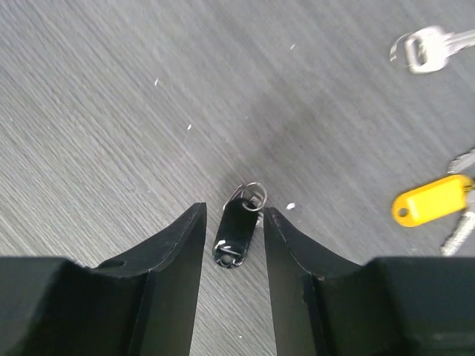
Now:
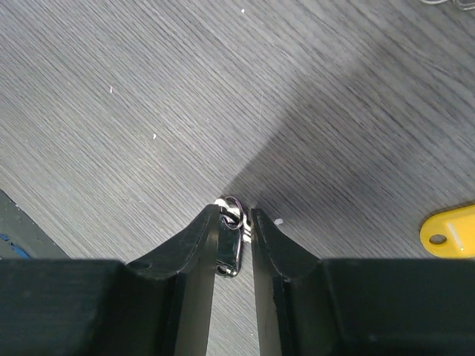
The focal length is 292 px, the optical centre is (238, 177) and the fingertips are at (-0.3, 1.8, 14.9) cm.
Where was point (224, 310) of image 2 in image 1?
[214, 311]
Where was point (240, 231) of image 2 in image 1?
[255, 216]
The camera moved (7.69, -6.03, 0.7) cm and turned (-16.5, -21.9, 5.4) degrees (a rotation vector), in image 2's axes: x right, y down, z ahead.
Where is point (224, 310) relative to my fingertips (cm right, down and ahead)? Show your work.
Same point in image 1: (214, 311)
Lens distortion: small
Without the rotation = (214, 311) rotated by (16.5, 21.9, -5.4) degrees = (335, 218)
Parallax in x = 335 − 224 = 111 px
Pixels from centre = 335 − 238 = 97 px
Depth = (focal length × move right − pixels from centre × move ahead) / parallax = (292 × 7.69 − 97 × 0.7) / 111 = (2245.48 − 67.9) / 111 = 2177.58 / 111 = 19.6 cm
Right of the camera = (x − centre x) × depth / focal length = (224 − 238) × 19.6 / 292 = -0.9 cm
Down from the camera = (y − centre y) × depth / focal length = (310 − 177) × 19.6 / 292 = 8.9 cm
Offset = (right, down, depth) − fingertips = (-0.9, 8.9, 19.6) − (-0.3, 1.8, 14.9) = (-0.6, 7.1, 4.7) cm
Between the fingers? no
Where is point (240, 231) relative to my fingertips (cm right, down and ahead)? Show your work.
Same point in image 1: (255, 216)
Lens distortion: small
Without the rotation = (255, 216) rotated by (16.5, 21.9, -5.4) degrees = (377, 122)
Parallax in x = 377 − 240 = 137 px
Pixels from centre = 377 − 238 = 139 px
Depth = (focal length × move right − pixels from centre × move ahead) / parallax = (292 × 7.69 − 139 × 0.7) / 137 = (2245.48 − 97.3) / 137 = 2148.18 / 137 = 15.7 cm
Right of the camera = (x − centre x) × depth / focal length = (240 − 238) × 15.7 / 292 = 0.1 cm
Down from the camera = (y − centre y) × depth / focal length = (231 − 177) × 15.7 / 292 = 2.9 cm
Offset = (right, down, depth) − fingertips = (0.1, 2.9, 15.7) − (-0.3, 1.8, 14.9) = (0.4, 1.1, 0.8) cm
Between the fingers? maybe
